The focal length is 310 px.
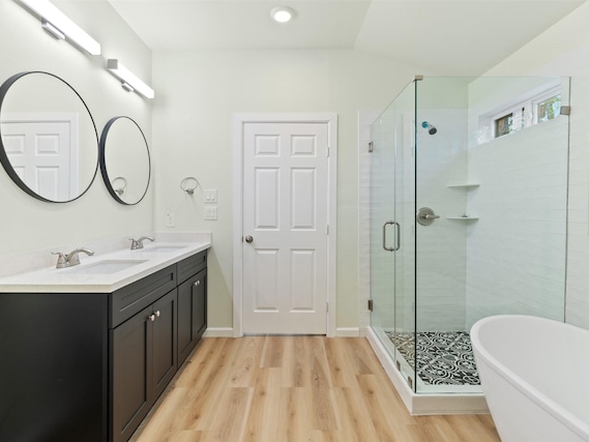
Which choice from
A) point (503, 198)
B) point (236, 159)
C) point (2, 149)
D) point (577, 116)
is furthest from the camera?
point (236, 159)

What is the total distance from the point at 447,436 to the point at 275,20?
2980 millimetres

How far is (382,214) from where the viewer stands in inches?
104

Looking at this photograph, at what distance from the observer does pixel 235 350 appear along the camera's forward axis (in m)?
2.67

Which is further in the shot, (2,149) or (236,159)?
(236,159)

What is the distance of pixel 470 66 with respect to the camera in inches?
102

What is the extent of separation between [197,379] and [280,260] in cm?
120

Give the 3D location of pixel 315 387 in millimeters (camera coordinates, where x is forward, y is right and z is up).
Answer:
(2090, 139, -1120)

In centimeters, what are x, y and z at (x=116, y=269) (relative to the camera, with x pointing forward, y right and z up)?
(195, -112, -31)

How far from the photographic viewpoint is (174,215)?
295 cm

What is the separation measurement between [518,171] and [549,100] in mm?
447

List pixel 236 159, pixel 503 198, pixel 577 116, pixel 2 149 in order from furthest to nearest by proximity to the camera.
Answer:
pixel 236 159 → pixel 503 198 → pixel 577 116 → pixel 2 149

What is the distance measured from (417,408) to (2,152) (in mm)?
2525

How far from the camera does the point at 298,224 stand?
2.94m

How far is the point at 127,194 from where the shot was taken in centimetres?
250

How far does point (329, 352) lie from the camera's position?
2632mm

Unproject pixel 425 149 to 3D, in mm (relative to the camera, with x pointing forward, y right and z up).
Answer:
(2133, 902, 490)

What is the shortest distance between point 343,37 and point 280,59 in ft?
1.96

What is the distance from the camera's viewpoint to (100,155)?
217cm

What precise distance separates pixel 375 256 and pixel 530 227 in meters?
1.17

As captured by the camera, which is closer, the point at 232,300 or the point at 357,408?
the point at 357,408

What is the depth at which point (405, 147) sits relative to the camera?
7.08 feet

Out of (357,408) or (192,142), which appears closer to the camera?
(357,408)
